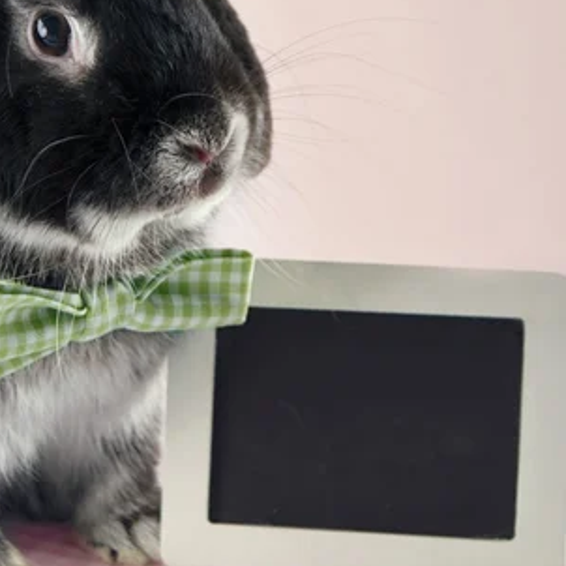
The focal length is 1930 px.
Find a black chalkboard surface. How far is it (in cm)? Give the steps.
Position in the image: (366, 424)
Edge pixels: (216, 420), (516, 424)
Apparent size = √((516 − 216)² + (424 − 420)²) = 300 px
Actual size ≈ 10.3 cm
Distance from the camera = focal length × actual size / apparent size = 1930 × 10.3 / 300 = 66.3 cm
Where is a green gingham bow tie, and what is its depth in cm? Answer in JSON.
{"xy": [89, 310], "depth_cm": 63.4}
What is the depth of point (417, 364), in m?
0.667
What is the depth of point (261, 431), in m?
0.663
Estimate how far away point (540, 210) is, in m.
0.981
